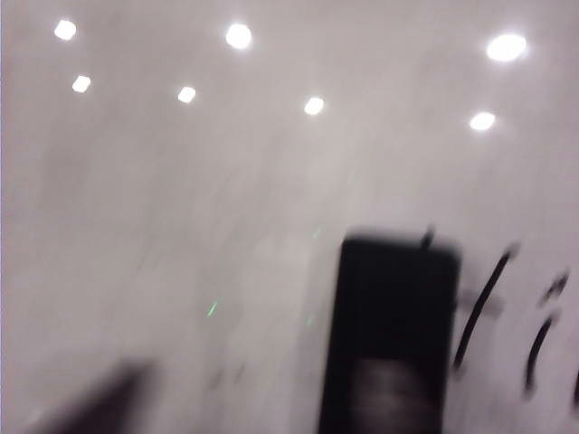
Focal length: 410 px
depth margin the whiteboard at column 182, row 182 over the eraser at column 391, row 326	7 centimeters
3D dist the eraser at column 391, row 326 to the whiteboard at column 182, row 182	14 centimeters
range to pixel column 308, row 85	21 centimeters
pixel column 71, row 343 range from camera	26 centimeters
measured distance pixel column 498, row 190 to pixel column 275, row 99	12 centimeters
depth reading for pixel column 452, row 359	18 centimeters
